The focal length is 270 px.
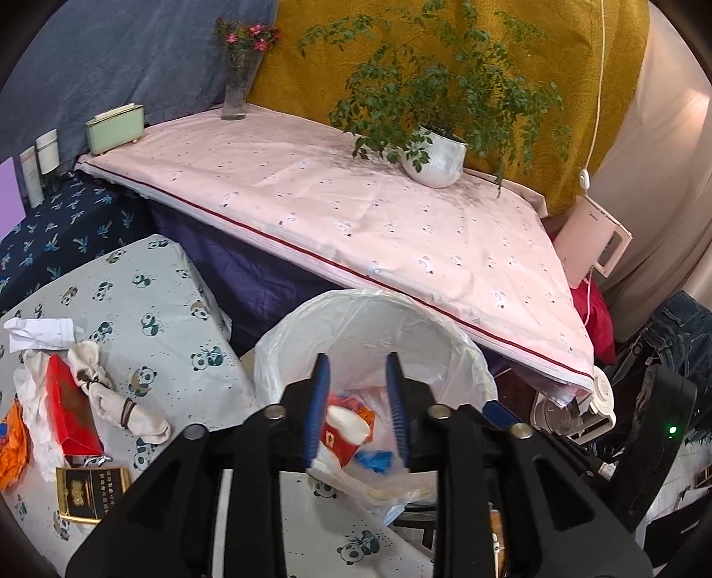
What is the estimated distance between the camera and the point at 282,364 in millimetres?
258

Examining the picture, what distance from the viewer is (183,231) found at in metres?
0.62

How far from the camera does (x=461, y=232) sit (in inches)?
19.44

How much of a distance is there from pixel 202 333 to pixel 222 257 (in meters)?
0.45

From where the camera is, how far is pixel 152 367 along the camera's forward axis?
0.21 m

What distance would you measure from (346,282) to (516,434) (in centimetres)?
30.0

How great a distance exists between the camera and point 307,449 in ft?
0.23

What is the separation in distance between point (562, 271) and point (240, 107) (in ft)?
3.75

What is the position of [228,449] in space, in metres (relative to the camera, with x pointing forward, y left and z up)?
(0.064, 0.038, -0.048)

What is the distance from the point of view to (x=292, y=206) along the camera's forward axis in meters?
0.39

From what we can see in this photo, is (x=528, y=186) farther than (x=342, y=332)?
Yes

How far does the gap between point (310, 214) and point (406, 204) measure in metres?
0.22

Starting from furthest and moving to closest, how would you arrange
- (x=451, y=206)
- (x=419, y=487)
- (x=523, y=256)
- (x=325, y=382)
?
(x=451, y=206) > (x=523, y=256) > (x=419, y=487) > (x=325, y=382)

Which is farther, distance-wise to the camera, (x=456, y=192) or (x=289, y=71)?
(x=289, y=71)

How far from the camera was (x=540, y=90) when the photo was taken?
1.285 feet

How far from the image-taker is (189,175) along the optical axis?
1.296 feet

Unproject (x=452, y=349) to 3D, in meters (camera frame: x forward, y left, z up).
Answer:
(0.332, -0.122, -0.077)
